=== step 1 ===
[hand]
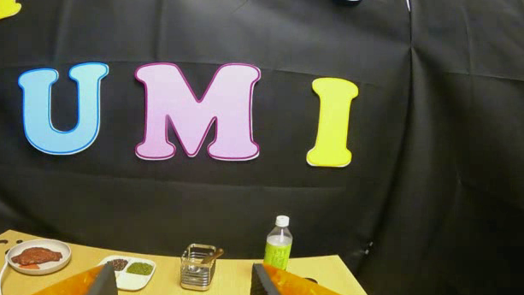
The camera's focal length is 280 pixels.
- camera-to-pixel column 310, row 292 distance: 11 cm.
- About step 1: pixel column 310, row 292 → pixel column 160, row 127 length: 74 cm.
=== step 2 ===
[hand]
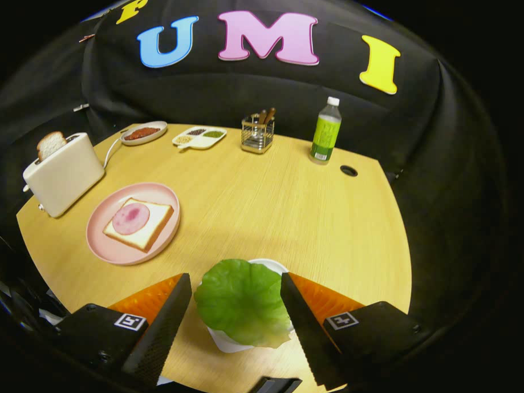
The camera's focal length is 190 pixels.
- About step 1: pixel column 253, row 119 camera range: 83 cm.
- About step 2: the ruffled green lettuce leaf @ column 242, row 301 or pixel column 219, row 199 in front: The ruffled green lettuce leaf @ column 242, row 301.
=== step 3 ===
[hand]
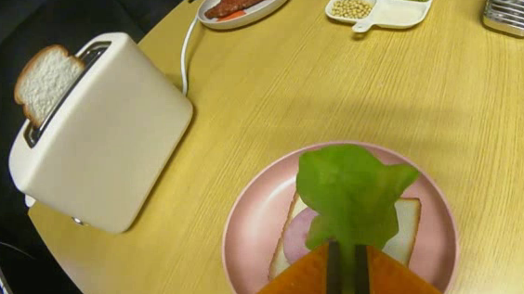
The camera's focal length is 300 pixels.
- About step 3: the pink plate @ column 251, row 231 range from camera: 28 cm.
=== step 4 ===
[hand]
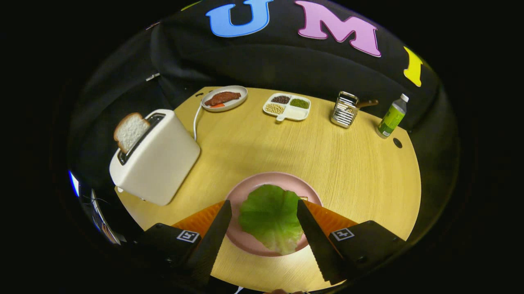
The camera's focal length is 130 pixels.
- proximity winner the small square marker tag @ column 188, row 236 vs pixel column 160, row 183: The small square marker tag @ column 188, row 236.
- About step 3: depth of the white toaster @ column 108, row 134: 30 cm.
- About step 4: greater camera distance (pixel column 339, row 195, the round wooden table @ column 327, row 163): The round wooden table @ column 327, row 163.
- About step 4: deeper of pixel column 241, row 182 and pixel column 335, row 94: Pixel column 335, row 94.
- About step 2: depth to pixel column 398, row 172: 74 cm.
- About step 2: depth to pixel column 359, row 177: 48 cm.
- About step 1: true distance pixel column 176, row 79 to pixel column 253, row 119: 27 cm.
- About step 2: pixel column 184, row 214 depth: 33 cm.
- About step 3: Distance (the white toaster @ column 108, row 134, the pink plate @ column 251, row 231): 19 cm.
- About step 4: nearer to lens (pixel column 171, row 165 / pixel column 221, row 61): Pixel column 171, row 165.
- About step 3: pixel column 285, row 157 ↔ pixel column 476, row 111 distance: 20 cm.
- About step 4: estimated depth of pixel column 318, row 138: 37 cm.
